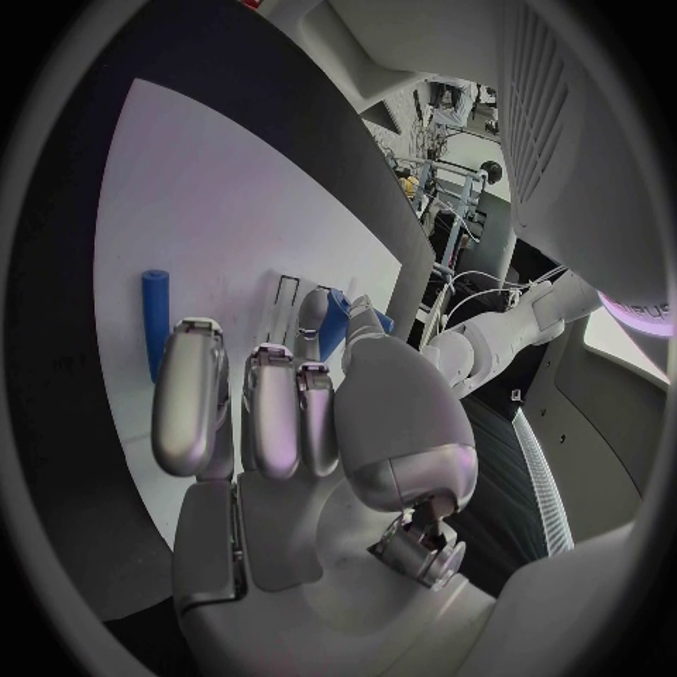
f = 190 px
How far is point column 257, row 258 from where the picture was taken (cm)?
The depth is 12.0 cm.
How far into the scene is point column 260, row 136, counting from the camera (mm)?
85 mm, roughly.
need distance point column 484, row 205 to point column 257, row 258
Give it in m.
Approximately 1.687 m.
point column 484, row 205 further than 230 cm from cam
No.
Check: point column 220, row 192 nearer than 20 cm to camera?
Yes.
